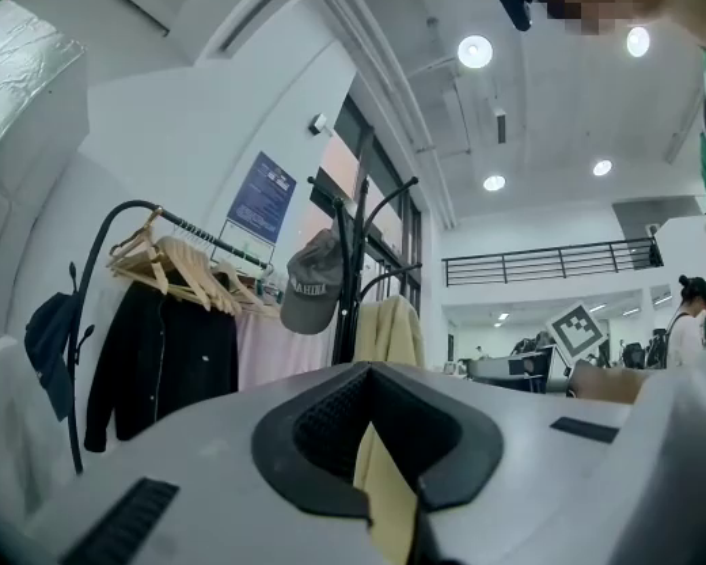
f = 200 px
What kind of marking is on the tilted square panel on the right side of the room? A black-and-white blocky marker pattern
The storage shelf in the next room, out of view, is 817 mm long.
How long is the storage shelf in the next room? 817 mm
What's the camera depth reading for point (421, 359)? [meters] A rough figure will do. 0.4 m
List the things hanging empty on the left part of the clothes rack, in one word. Hangers
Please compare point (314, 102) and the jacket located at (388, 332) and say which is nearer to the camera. The jacket located at (388, 332)
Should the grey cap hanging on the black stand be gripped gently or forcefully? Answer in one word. Gently
